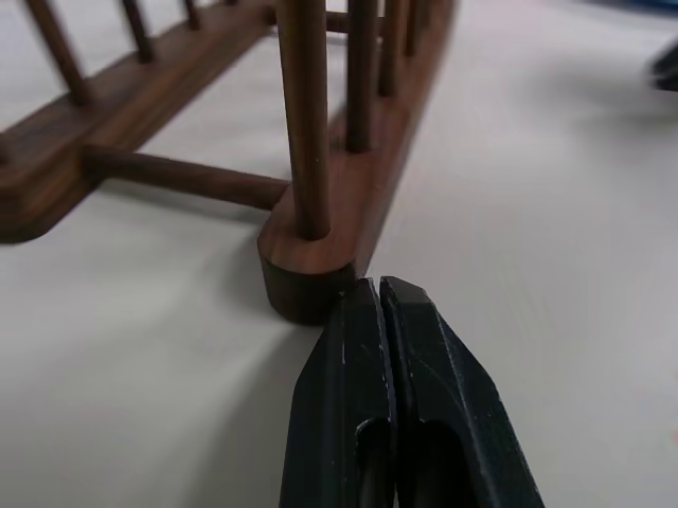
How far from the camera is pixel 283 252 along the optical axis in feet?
0.318

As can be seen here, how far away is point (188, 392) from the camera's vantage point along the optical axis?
9.4 cm

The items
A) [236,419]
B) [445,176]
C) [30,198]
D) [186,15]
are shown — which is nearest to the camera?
[236,419]

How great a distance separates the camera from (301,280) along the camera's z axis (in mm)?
94

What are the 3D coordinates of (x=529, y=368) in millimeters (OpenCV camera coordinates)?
(45, 27, 100)

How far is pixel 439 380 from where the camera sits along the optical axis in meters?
0.063

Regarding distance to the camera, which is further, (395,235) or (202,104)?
(202,104)

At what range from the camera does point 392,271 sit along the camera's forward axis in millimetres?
120

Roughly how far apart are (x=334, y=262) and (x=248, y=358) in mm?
32

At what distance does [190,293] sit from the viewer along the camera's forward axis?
0.114m

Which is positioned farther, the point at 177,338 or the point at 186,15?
the point at 186,15

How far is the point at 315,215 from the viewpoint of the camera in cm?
9.6

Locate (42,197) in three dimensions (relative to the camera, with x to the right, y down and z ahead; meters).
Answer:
(-0.089, -0.017, 0.123)

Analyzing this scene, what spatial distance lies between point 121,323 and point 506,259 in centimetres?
10.9

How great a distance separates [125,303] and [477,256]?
0.100 meters

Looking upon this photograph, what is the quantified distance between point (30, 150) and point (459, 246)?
13.5 centimetres

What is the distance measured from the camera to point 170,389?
9.5 centimetres

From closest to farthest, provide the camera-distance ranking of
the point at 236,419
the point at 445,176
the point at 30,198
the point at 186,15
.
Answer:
the point at 236,419
the point at 30,198
the point at 445,176
the point at 186,15

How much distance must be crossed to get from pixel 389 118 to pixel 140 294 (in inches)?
3.72

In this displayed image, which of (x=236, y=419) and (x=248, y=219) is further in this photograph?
(x=248, y=219)

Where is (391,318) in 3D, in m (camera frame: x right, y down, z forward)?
(0.010, 0.012, 0.078)

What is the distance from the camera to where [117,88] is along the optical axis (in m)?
0.157

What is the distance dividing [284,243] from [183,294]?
1.39 inches
